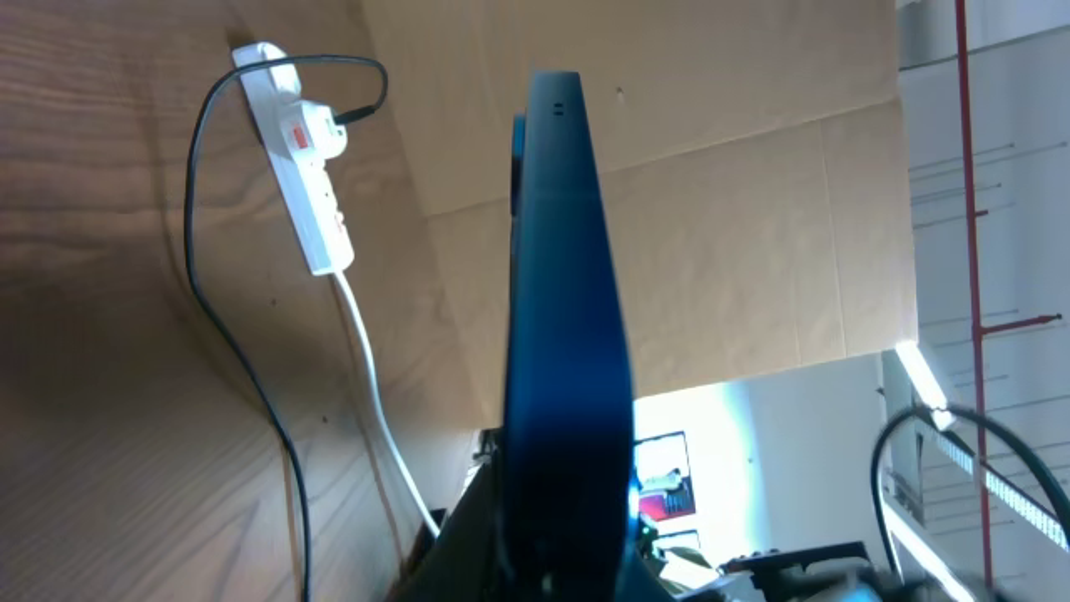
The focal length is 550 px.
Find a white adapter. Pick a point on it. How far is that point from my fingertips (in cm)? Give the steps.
Where the fingertips would meet: pixel (533, 492), depth ≈ 9.5 cm
White adapter: pixel (303, 136), depth ≈ 46.0 cm
Ahead = object depth - fingertip depth = 46.0 - 9.5 = 36.5 cm
Right of the fingertips ≈ -20.0 cm
Down from the fingertips ≈ -17.3 cm
Distance = √(ahead² + right² + down²) = √(36.5² + (-20.0)² + (-17.3)²) = 45.1 cm
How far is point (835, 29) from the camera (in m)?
0.801
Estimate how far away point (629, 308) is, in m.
0.951
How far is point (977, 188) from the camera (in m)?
2.873
